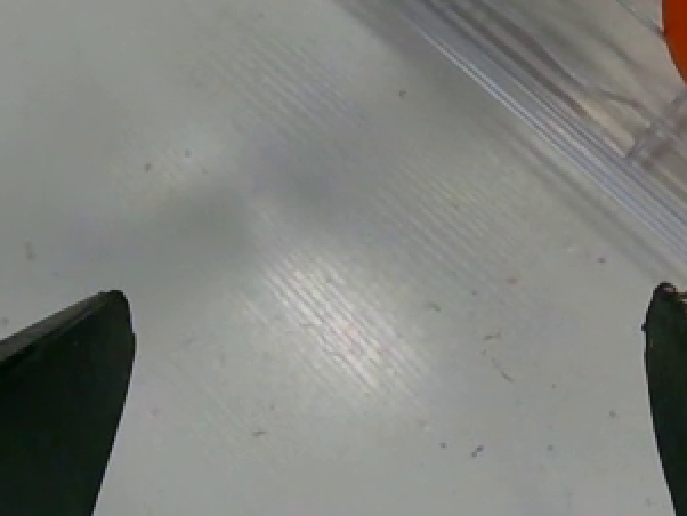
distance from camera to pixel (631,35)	39.3 centimetres
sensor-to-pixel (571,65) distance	40.2 centimetres
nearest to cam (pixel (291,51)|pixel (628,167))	pixel (628,167)
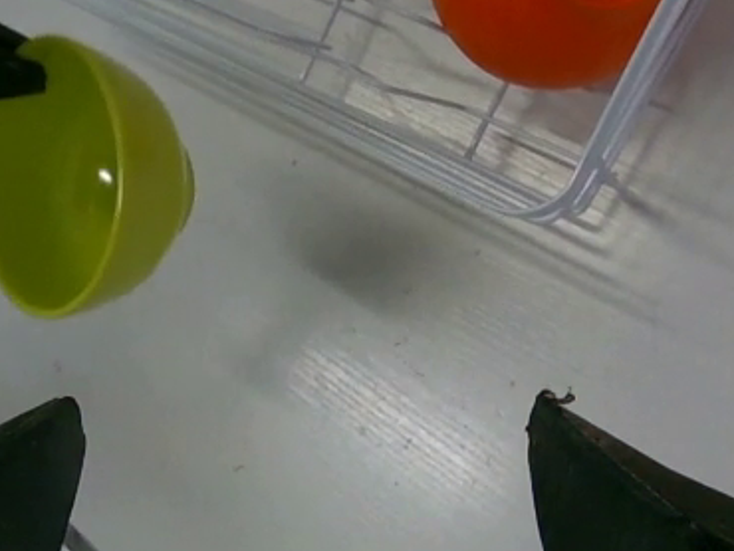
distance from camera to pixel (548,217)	37.4 centimetres
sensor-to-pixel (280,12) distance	46.7 centimetres
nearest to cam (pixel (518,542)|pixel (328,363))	pixel (518,542)
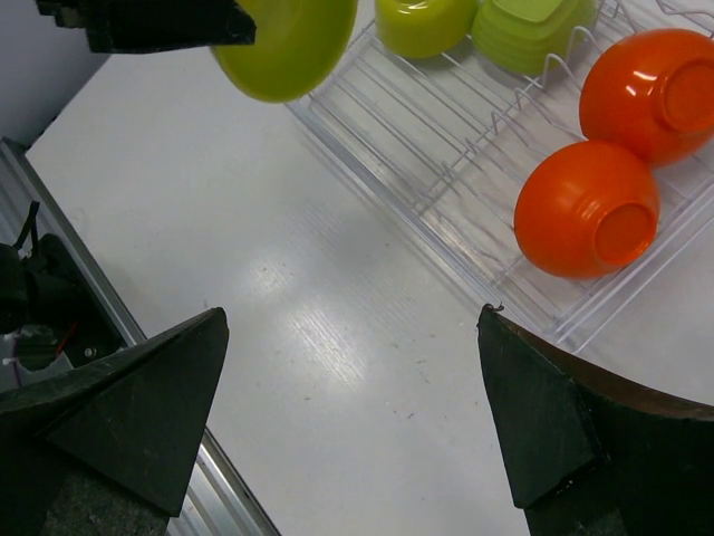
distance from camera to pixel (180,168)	55.3 centimetres
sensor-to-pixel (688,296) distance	37.6 centimetres
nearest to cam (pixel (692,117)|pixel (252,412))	pixel (692,117)
